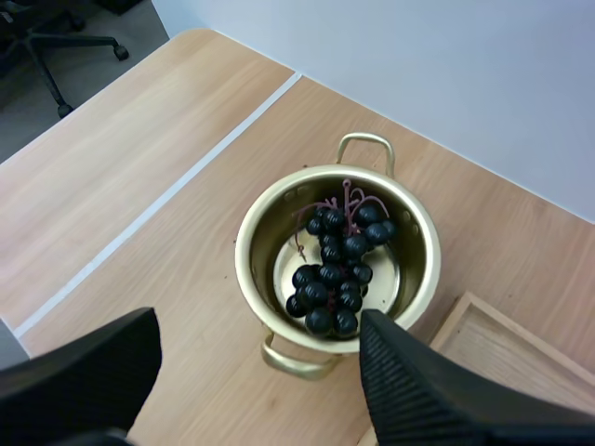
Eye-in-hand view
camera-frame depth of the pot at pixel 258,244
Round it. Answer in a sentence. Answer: The distance between the lens and the pot at pixel 258,244 is 33cm.
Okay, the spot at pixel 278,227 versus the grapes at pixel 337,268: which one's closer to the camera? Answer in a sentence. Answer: The nearer to the camera, of the spot at pixel 278,227 and the grapes at pixel 337,268, is the grapes at pixel 337,268.
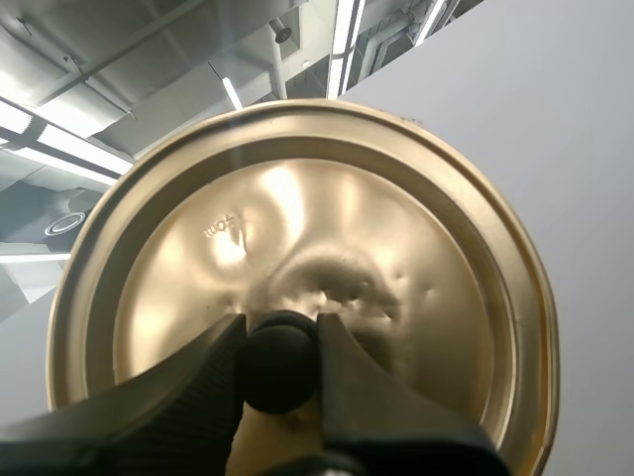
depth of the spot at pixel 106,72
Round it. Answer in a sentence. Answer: The distance between the lens and the spot at pixel 106,72 is 154cm.
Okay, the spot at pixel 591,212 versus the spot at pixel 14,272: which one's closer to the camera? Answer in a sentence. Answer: The nearer to the camera, of the spot at pixel 591,212 and the spot at pixel 14,272, is the spot at pixel 591,212.
